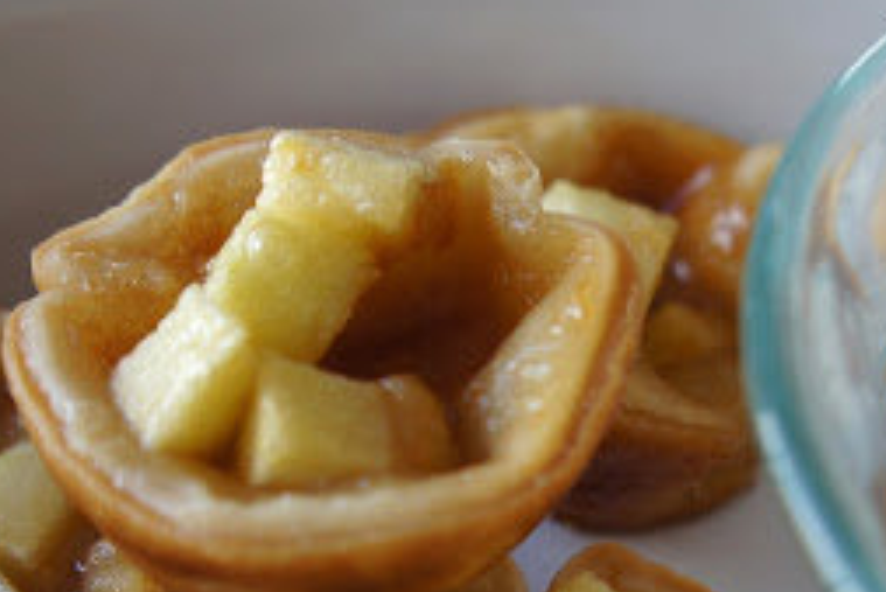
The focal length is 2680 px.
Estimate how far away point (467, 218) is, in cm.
23.5
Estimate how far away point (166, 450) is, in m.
0.216
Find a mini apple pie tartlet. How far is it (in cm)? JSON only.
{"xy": [323, 366], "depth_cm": 23.3}
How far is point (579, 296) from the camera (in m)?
0.227
